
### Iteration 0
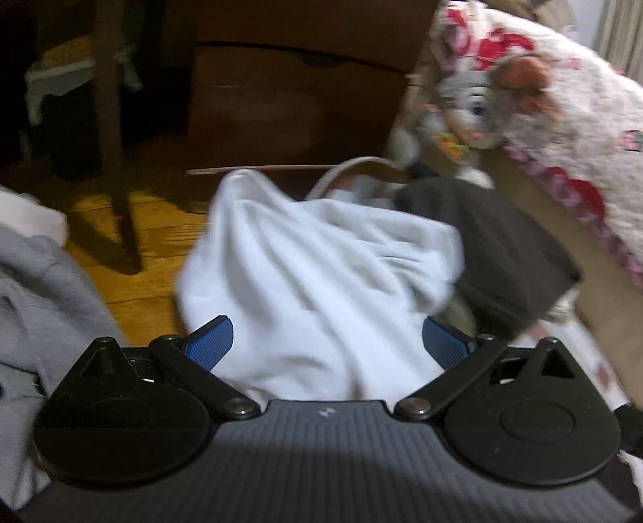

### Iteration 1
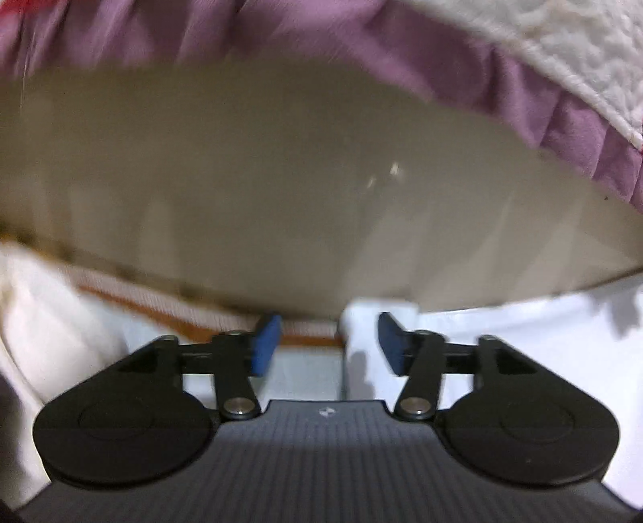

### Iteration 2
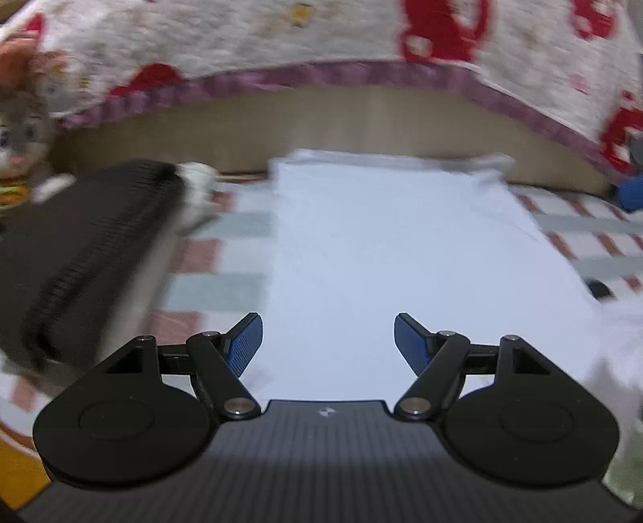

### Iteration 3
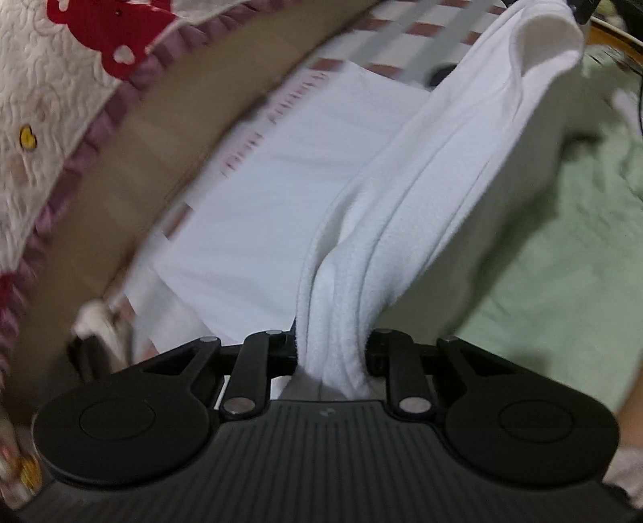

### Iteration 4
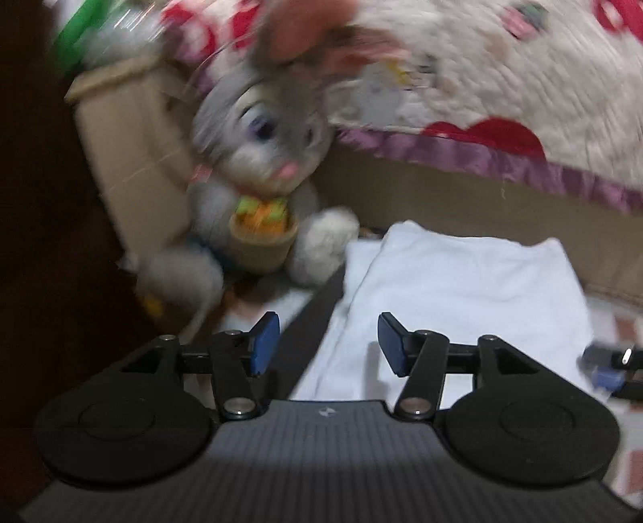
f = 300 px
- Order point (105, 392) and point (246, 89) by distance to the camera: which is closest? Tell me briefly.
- Closer: point (105, 392)
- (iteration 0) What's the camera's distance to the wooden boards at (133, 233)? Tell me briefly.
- The wooden boards at (133, 233) sits about 35 cm away.
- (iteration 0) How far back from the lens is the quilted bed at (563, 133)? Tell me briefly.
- Depth: 52 cm.
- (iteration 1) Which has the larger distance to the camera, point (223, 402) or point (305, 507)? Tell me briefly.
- That's point (223, 402).
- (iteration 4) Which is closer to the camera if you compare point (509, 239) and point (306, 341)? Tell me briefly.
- Point (306, 341) is nearer.
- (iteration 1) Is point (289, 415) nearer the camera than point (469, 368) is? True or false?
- True
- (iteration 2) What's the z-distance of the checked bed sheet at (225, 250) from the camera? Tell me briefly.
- It's about 42 cm away.
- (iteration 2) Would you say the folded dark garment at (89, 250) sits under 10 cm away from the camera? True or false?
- False
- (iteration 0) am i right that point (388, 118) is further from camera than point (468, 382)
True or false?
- True
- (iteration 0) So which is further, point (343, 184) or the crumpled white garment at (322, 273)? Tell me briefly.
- point (343, 184)
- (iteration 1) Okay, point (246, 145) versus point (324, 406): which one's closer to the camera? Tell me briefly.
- Point (324, 406), I think.
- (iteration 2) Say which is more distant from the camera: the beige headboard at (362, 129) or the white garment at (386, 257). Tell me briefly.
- The beige headboard.
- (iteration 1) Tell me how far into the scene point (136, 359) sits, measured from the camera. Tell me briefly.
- Depth: 8 cm.
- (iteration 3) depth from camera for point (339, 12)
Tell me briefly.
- Depth: 58 cm.
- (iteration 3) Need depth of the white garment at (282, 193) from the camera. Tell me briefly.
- About 44 cm.
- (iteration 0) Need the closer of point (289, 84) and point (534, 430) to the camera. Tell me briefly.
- Point (534, 430) is closer to the camera.
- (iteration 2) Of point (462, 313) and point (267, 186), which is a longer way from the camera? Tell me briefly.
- Point (267, 186) is further.
